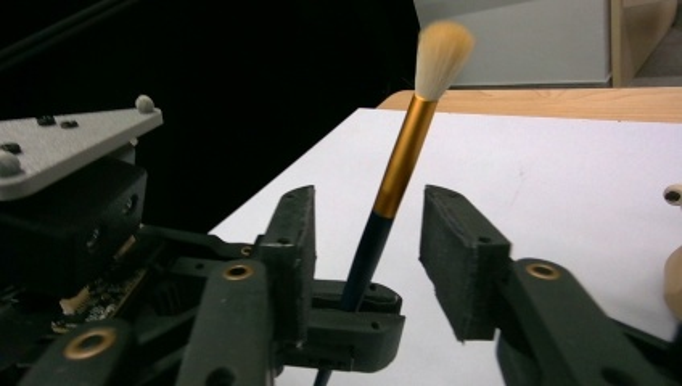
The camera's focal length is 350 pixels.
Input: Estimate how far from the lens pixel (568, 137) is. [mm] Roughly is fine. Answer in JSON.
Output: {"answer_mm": 355}
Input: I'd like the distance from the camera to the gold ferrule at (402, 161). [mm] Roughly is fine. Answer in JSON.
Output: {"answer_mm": 95}
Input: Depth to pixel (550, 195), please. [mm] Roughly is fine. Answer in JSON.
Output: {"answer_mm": 309}
